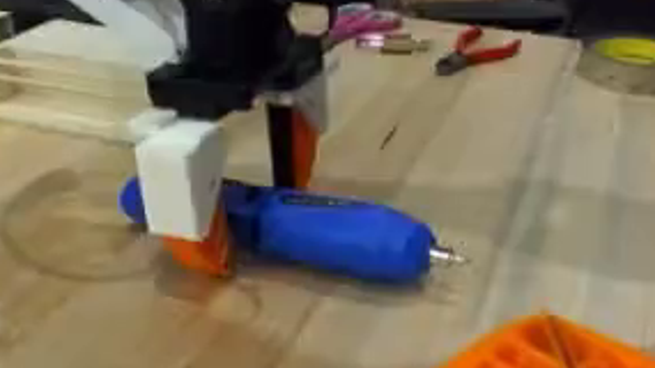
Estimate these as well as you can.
**Please give distance of the spot at <302, 339> from the spot at <180, 72>. (in millimeters) Number only.**
157

**Estimate the camera's range to the spot at <421, 300>. (in millimeters) Number only.**
490

**Camera-to-spot at <24, 127> range (millimeters)? Number only.**
705

